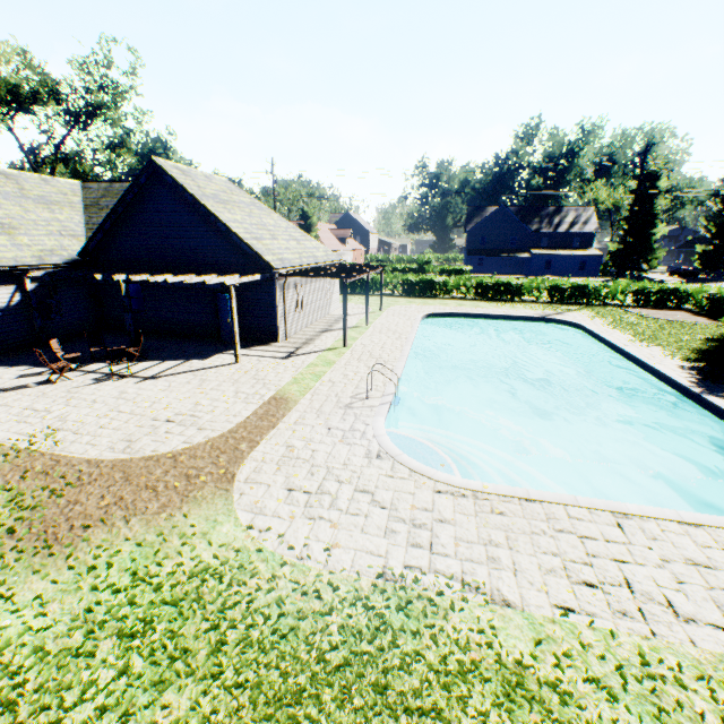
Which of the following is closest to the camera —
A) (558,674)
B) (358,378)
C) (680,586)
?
(558,674)

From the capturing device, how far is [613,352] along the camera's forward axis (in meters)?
17.9

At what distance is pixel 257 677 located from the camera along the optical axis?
3.97 m

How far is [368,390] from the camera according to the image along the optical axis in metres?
11.7

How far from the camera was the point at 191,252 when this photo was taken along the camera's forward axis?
656 inches

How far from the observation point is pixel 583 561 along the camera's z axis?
5.49m

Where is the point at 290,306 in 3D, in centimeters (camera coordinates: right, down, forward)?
(-355, -277, 1791)

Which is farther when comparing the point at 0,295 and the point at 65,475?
the point at 0,295

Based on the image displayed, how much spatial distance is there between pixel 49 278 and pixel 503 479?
18732 millimetres

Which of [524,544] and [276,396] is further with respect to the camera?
[276,396]

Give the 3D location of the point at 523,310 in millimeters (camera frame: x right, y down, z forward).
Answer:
(11961, -3819, 26859)

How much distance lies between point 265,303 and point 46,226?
37.9 ft

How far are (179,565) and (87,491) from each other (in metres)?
3.01

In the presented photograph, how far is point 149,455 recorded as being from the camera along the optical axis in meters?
8.03

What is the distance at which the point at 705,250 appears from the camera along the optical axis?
2292 inches

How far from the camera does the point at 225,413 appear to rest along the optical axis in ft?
32.9

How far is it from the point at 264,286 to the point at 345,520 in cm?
1258

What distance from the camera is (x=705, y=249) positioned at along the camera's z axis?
5919cm

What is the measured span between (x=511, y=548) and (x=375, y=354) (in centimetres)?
1053

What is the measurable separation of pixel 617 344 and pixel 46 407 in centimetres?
2272

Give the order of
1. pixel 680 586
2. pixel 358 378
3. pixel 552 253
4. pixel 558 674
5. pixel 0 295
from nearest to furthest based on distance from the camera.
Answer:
pixel 558 674, pixel 680 586, pixel 358 378, pixel 0 295, pixel 552 253

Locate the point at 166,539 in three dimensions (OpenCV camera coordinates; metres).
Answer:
(-3.08, 2.79, 5.71)

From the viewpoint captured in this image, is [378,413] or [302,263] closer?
[378,413]
